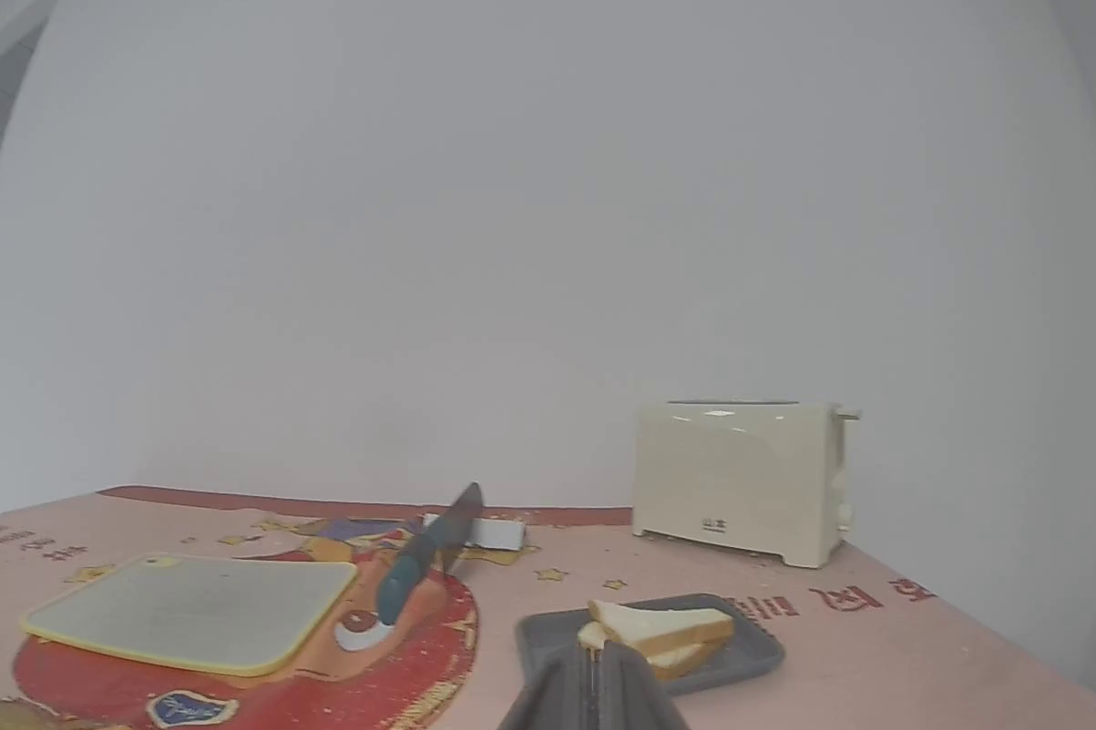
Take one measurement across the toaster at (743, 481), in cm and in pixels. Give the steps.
Physical size ≈ 15.3 cm
Edge pixels: (740, 549), (748, 402)
Size in pixels = √((748 − 740)² + (549 − 402)²) = 147 px
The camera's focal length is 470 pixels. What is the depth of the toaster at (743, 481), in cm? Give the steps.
Depth = focal length × physical size / size in pixels = 470 × 15.3 / 147 = 48.9 cm
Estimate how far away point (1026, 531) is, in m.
0.69
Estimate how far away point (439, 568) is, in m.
0.42
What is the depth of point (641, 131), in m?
0.67
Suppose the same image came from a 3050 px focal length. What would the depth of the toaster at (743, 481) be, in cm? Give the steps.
Depth = focal length × physical size / size in pixels = 3050 × 15.3 / 147 = 317.4 cm
